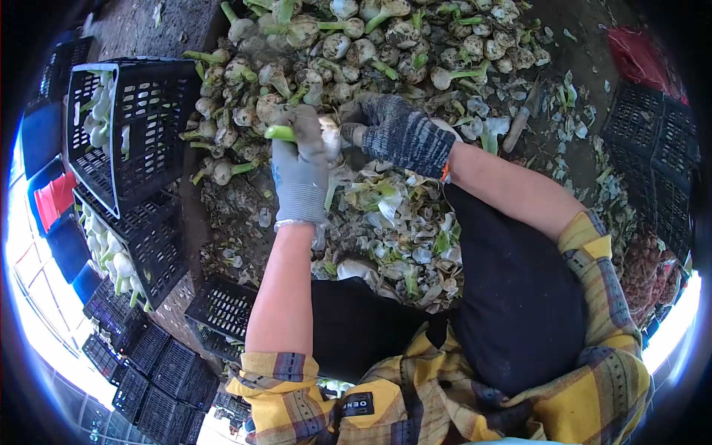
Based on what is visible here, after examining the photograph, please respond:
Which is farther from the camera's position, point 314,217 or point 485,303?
point 314,217

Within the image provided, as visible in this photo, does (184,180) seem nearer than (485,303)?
No

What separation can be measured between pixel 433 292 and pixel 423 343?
0.660 feet

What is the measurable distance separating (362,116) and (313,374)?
302 mm

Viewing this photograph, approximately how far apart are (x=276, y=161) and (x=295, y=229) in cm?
7.8

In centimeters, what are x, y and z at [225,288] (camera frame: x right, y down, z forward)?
(-49.0, 25.1, 71.9)

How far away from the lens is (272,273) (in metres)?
0.22

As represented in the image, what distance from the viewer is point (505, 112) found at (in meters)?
0.41

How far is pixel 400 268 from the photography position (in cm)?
55.8

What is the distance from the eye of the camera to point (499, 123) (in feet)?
1.35

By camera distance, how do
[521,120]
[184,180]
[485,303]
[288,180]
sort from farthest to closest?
1. [184,180]
2. [521,120]
3. [288,180]
4. [485,303]

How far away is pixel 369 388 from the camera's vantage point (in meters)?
0.20

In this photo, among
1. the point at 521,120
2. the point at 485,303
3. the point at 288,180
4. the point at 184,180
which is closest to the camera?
the point at 485,303

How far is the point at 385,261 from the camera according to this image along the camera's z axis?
1.857 ft

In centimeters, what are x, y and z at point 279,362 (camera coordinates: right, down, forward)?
(-8.3, 15.2, 19.9)

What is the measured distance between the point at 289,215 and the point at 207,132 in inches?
15.53

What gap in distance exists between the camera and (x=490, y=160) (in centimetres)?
19.1

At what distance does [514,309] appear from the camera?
134 millimetres

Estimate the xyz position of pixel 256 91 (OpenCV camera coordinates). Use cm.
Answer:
(-19.9, -25.3, 36.3)

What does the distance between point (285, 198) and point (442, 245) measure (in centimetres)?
35.7

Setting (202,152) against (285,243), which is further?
(202,152)

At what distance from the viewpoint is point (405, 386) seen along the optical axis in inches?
7.90

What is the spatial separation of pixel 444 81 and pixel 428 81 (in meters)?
0.05
